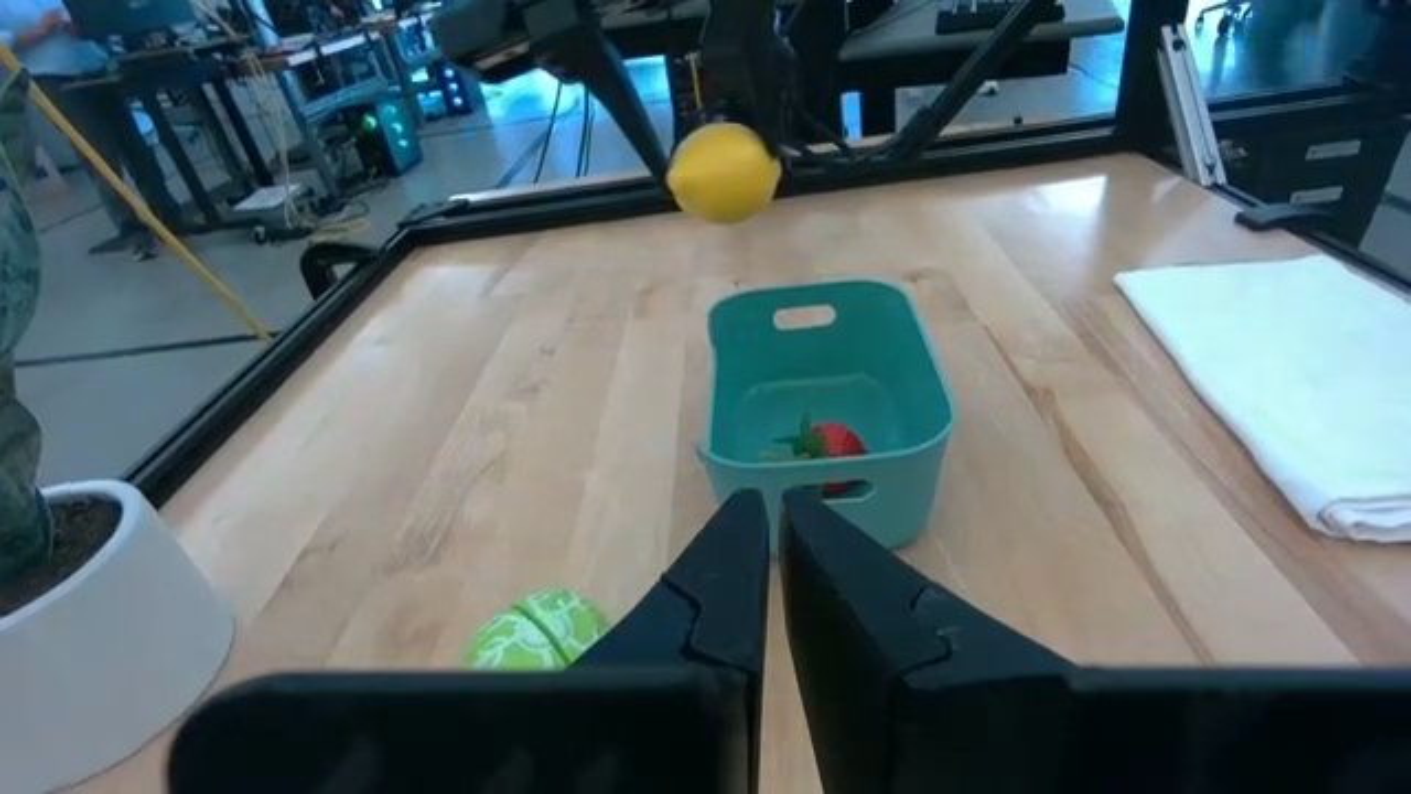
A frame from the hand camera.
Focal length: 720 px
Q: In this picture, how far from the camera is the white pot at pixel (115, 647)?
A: 256 millimetres
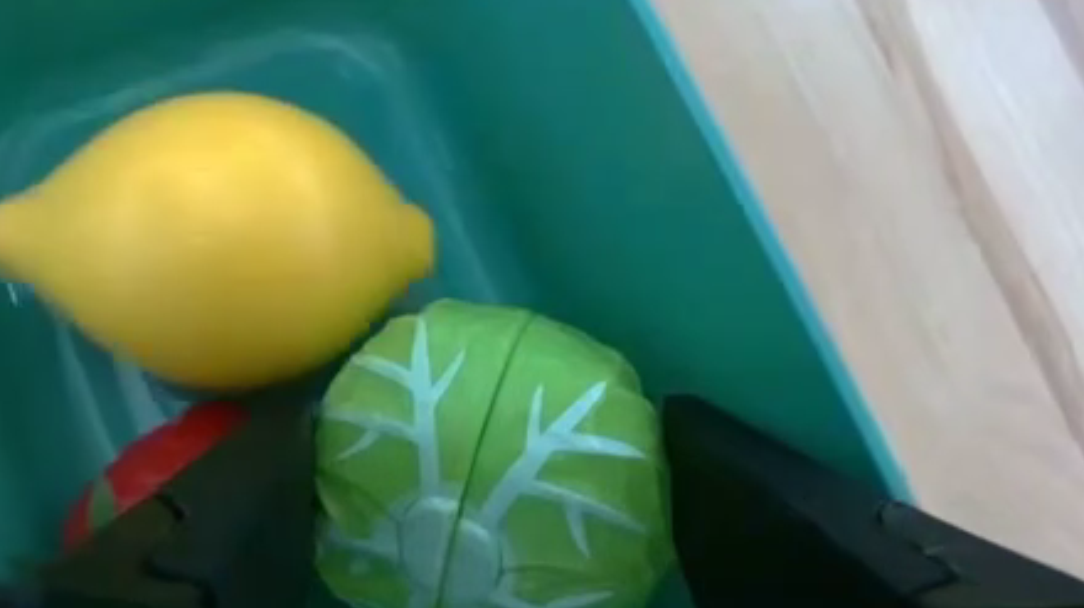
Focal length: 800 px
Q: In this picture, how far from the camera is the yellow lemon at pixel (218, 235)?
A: 100 millimetres
